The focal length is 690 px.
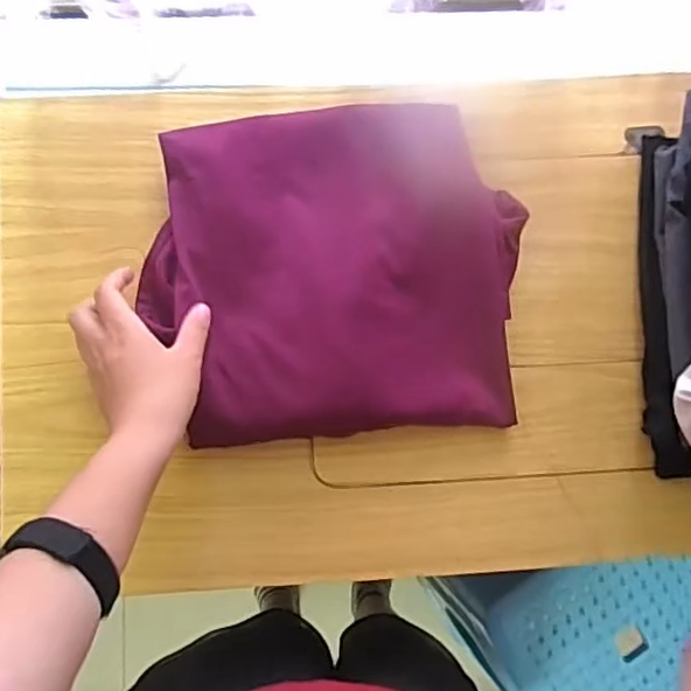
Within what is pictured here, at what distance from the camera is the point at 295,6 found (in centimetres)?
63.3

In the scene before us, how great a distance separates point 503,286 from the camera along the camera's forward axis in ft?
1.845

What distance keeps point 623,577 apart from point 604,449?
0.332m

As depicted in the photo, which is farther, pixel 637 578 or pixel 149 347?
pixel 637 578

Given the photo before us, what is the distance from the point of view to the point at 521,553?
0.583 meters

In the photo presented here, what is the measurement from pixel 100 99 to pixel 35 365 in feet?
0.793

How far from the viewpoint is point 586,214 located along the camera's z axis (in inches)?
24.24

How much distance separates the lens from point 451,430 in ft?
1.901

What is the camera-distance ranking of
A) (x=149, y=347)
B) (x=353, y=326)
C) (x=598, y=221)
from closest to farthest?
(x=149, y=347), (x=353, y=326), (x=598, y=221)

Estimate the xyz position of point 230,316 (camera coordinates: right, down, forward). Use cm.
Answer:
(-9.4, -2.3, 56.1)

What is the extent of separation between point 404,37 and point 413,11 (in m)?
0.024

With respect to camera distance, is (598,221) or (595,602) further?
(595,602)

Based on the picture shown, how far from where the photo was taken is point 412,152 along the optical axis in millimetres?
569

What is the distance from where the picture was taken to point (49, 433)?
22.88 inches

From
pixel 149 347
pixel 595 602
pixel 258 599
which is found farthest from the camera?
pixel 258 599

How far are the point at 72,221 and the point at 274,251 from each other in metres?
0.186

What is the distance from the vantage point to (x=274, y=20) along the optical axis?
644 millimetres

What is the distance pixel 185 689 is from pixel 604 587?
50.1 centimetres

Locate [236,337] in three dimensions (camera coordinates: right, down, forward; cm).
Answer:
(-8.9, -0.6, 55.8)

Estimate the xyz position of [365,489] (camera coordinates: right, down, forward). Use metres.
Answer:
(0.017, 0.121, 0.577)

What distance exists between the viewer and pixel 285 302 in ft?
1.838

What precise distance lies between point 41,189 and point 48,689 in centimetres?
42.1

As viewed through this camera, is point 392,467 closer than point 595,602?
Yes
